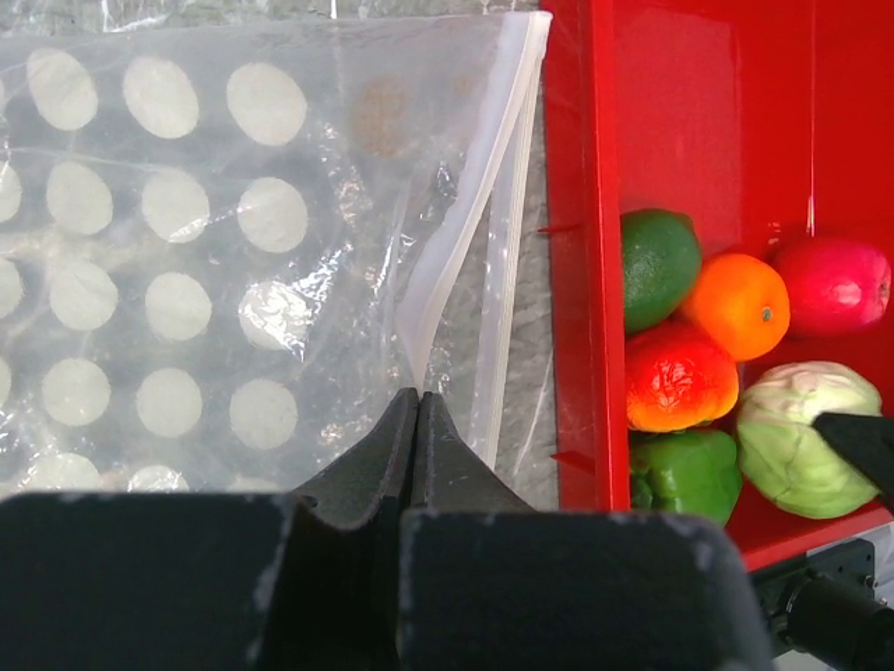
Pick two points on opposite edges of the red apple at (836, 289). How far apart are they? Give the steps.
Real size ≈ 7.0 cm
Endpoints: (825, 236), (846, 332)
Size in pixels = √((846 - 825)² + (332 - 236)²) = 98 px
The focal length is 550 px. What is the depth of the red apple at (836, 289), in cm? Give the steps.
Distance from the camera = focal length · real size / size in pixels = 550 · 7.0 / 98 = 39.3 cm
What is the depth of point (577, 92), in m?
0.301
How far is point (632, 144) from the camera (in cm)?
37.5
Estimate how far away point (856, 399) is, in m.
0.340
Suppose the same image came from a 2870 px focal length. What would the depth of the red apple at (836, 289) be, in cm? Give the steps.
Distance from the camera = focal length · real size / size in pixels = 2870 · 7.0 / 98 = 205.0 cm
